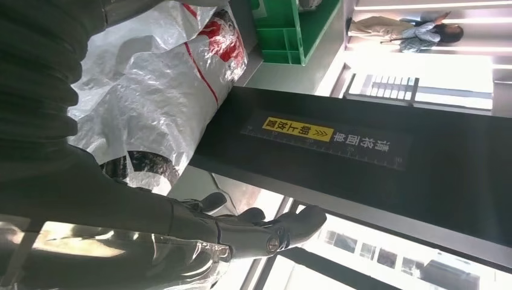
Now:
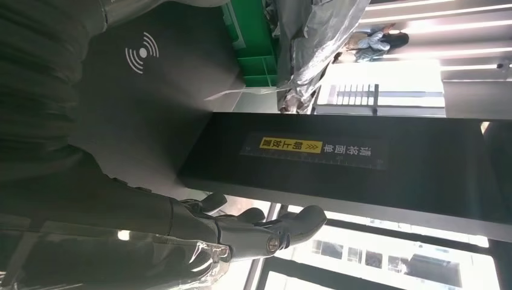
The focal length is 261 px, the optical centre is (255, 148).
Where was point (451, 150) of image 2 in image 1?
[491, 156]
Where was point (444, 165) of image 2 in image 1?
[479, 174]
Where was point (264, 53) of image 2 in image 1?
[287, 24]
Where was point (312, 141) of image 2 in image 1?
[322, 127]
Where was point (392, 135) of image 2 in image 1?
[419, 130]
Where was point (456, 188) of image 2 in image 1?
[491, 203]
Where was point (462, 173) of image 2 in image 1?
[502, 186]
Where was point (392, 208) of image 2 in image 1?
[403, 216]
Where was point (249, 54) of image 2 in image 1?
[270, 25]
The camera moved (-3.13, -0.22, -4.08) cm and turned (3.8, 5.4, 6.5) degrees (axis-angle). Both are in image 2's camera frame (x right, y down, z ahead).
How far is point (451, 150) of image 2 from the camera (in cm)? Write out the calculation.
Same point in image 1: (491, 156)
Lens distortion: small
Corrected for the turn = (491, 156) rotated by (-3.8, -5.4, -6.5) degrees = (450, 149)
Parallax in x = 450 − 451 = -1 px, too small to triangulate
Depth ≈ 30.6 cm
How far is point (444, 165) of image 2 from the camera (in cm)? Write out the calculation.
Same point in image 1: (479, 174)
Lens distortion: small
Corrected for the turn = (479, 174) rotated by (-3.8, -5.4, -6.5) degrees = (443, 166)
Parallax in x = 443 − 444 = -1 px, too small to triangulate
Depth ≈ 29.6 cm
